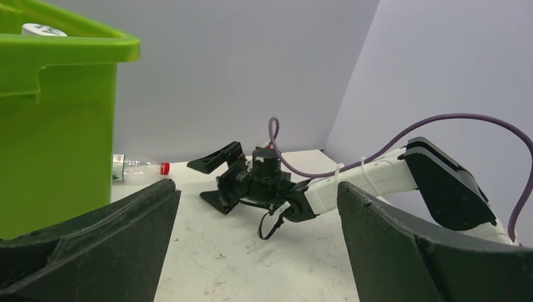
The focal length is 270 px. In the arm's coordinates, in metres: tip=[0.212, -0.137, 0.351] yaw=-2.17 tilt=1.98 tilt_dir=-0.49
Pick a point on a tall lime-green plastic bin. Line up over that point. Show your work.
Tall lime-green plastic bin: at (58, 69)
Going straight down, the gripper lands: below the image
Error right in the image ≈ -0.172 m
Error up in the image ≈ 0.099 m
Image right, in the arm's axes = (cos(yaw), sin(yaw)) = (cos(-2.17), sin(-2.17)) = (-0.564, -0.826)
Image up, in the arm's axes = (-sin(yaw), cos(yaw)) = (0.826, -0.564)
Move = error right · image right + error up · image up = -0.172 · (-0.564, -0.826) + 0.099 · (0.826, -0.564) = (0.179, 0.086) m
New position = tip + move = (0.212, -0.137) + (0.179, 0.086) = (0.391, -0.051) m
Length of the move = √(0.179² + 0.086²) = 0.199 m
Lined up to begin with (within 0.02 m)? 0.199 ≥ 0.02, so no
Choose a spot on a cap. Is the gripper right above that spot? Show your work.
Cap: at (38, 29)
Going straight down, the gripper lands: below the image
Error right in the image ≈ -0.190 m
Error up in the image ≈ 0.109 m
Image right, in the arm's axes = (cos(yaw), sin(yaw)) = (cos(-2.17), sin(-2.17)) = (-0.564, -0.826)
Image up, in the arm's axes = (-sin(yaw), cos(yaw)) = (0.826, -0.564)
Move = error right · image right + error up · image up = -0.190 · (-0.564, -0.826) + 0.109 · (0.826, -0.564) = (0.197, 0.095) m
New position = tip + move = (0.212, -0.137) + (0.197, 0.095) = (0.409, -0.042) m
Length of the move = √(0.197² + 0.095²) = 0.219 m
Lined up (within 0.02 m)? 0.219 ≥ 0.02, so no
